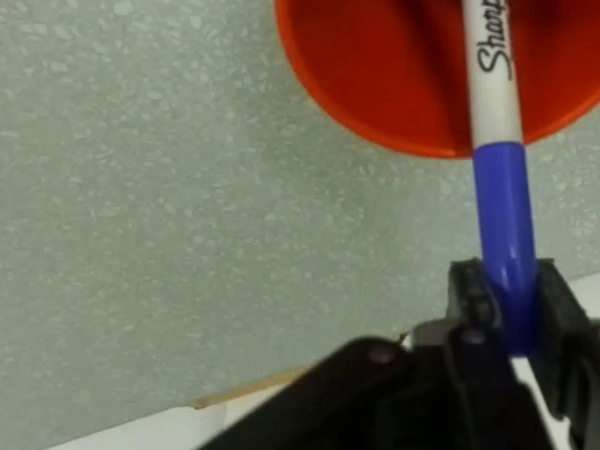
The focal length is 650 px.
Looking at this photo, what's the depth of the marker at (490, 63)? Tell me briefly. Roughly 15.6cm from the viewpoint.
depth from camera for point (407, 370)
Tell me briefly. 11.7cm or so.
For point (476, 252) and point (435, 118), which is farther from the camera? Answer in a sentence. Point (476, 252) is deeper.
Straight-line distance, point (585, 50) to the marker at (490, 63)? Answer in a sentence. I get 3.1cm.
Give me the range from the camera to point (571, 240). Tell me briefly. Approximately 32.0cm.
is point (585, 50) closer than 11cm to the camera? No
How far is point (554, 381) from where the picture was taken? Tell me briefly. Approximately 13.4cm.
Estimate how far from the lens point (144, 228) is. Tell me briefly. 32.6cm, roughly.
